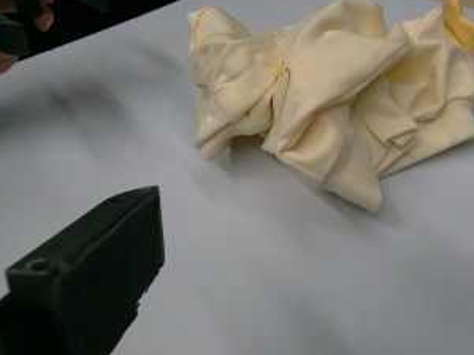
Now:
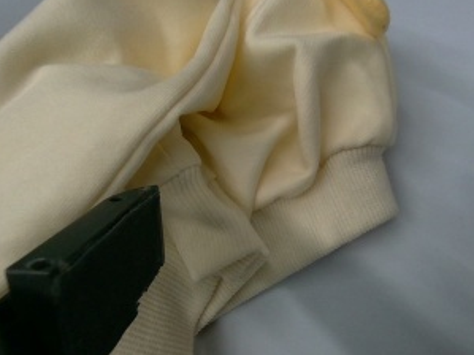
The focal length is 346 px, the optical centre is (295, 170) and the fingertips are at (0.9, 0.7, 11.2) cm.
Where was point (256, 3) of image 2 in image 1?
[413, 28]
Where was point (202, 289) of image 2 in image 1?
[380, 151]
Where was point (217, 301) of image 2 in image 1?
[387, 161]
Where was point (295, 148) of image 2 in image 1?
[430, 96]
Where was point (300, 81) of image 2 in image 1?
[442, 59]
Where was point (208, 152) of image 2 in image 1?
[391, 87]
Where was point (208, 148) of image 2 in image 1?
[391, 85]
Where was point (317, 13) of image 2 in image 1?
[446, 36]
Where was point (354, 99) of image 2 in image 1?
[461, 77]
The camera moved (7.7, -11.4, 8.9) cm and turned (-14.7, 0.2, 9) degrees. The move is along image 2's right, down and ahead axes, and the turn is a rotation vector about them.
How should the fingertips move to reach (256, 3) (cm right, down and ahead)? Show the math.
In image 1: (413, 28)
Lens distortion: small
Without the rotation = (413, 28) rotated by (14.7, -0.2, -9) degrees = (396, -111)
Parallax in x = 396 - 256 = 140 px
Pixels from centre = 396 - 295 = 101 px
Depth = (focal length · move right - pixels from centre · move ahead) / parallax = (346 · 7.7 - 101 · 8.9) / 140 = (2664.2 - 898.9) / 140 = 1765.3 / 140 = 12.6 cm
Right of the camera = (x - centre x) · depth / focal length = (256 - 295) · 12.6 / 346 = -1.4 cm
Down from the camera = (y - centre y) · depth / focal length = (3 - 170) · 12.6 / 346 = -6.1 cm
Offset = (right, down, depth) - fingertips = (-1.4, -6.1, 12.6) - (0.9, 0.7, 11.2) = (-2.3, -6.8, 1.4) cm
Between the fingers? no
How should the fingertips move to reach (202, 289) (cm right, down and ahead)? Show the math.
In image 1: (380, 151)
Lens distortion: small
Without the rotation = (380, 151) rotated by (14.7, -0.2, -9) degrees = (372, 45)
Parallax in y = 45 - 289 = -244 px
Pixels from centre = 45 - 170 = -125 px
Depth = (focal length · move down - pixels from centre · move ahead) / parallax = (346 · (-11.4) - (-125) · 8.9) / (-244) = (-3944.4 - (-1112.5)) / (-244) = -2831.9 / (-244) = 11.6 cm
Right of the camera = (x - centre x) · depth / focal length = (202 - 295) · 11.6 / 346 = -3.1 cm
Down from the camera = (y - centre y) · depth / focal length = (289 - 170) · 11.6 / 346 = 4.0 cm
Offset = (right, down, depth) - fingertips = (-3.1, 4.0, 11.6) - (0.9, 0.7, 11.2) = (-4.0, 3.3, 0.4) cm
Between the fingers? no
